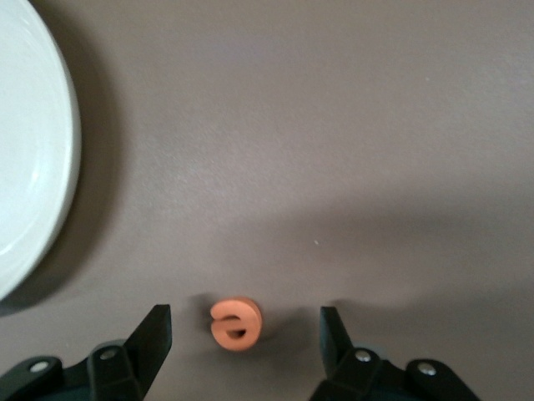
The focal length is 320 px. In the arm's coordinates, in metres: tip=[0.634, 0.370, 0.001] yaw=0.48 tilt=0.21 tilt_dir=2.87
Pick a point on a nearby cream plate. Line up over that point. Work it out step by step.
Nearby cream plate: at (26, 159)
Spot straight below the gripper: (247, 319)
Error right in the picture ≈ -0.125 m
Error up in the picture ≈ 0.085 m
Picture right, in the arm's axes = (cos(yaw), sin(yaw)) = (cos(0.48), sin(0.48)) = (0.887, 0.462)
Picture up, in the arm's axes = (-sin(yaw), cos(yaw)) = (-0.462, 0.887)
Move = error right × picture right + error up × picture up = -0.125 × (0.887, 0.462) + 0.085 × (-0.462, 0.887) = (-0.150, 0.018) m
New position = tip + move = (0.634, 0.370) + (-0.150, 0.018) = (0.484, 0.388) m
Distance to move = √((-0.150)² + 0.018²) = 0.151 m
Lined up before moving (within 0.02 m)? 0.151 ≥ 0.02, so no
